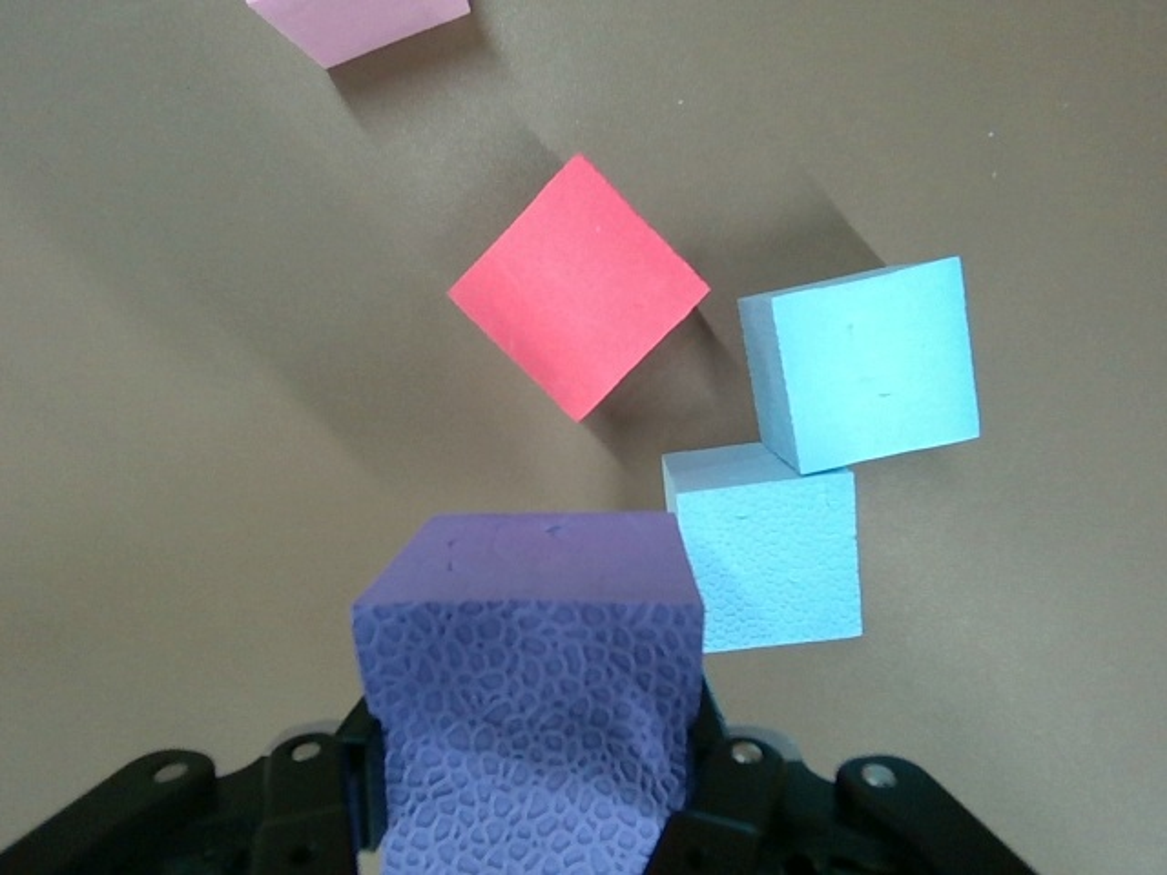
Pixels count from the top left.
| the pink block at (580,287) physical width (m) | 0.06 |
| estimated depth of the pink block at (580,287) (m) | 0.23 |
